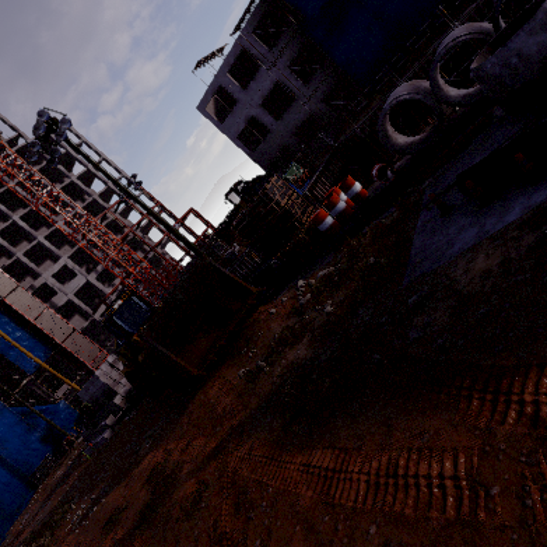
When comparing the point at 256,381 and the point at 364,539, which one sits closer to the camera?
the point at 364,539

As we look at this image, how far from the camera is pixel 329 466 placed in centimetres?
574

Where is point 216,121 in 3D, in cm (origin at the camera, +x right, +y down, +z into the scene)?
(-582, -1450, 4460)

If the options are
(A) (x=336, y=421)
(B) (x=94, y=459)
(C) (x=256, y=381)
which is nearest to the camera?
(A) (x=336, y=421)

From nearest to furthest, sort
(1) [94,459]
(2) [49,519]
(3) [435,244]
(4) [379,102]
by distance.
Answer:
(3) [435,244]
(2) [49,519]
(1) [94,459]
(4) [379,102]

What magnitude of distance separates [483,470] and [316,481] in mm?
2344

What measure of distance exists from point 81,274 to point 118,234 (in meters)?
13.8

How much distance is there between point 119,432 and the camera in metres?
22.3

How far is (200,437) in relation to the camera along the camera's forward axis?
35.8 ft

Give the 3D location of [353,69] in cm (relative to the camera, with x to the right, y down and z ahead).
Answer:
(576, -1526, 3669)

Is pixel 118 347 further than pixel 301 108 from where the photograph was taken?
No

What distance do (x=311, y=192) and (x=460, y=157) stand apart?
67.6 feet

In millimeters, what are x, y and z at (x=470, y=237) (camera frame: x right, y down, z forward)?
(3053, -519, 7567)

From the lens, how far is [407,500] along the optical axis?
435 centimetres

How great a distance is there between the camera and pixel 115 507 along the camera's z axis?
12360mm

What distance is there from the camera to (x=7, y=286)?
4765 cm

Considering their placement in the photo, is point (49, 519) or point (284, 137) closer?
point (49, 519)

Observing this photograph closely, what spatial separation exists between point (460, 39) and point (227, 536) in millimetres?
12118

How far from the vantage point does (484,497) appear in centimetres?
384

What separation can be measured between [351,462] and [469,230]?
14.3 feet

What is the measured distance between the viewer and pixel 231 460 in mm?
8334

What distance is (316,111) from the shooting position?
135 ft

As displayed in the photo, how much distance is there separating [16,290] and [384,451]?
52.6 meters
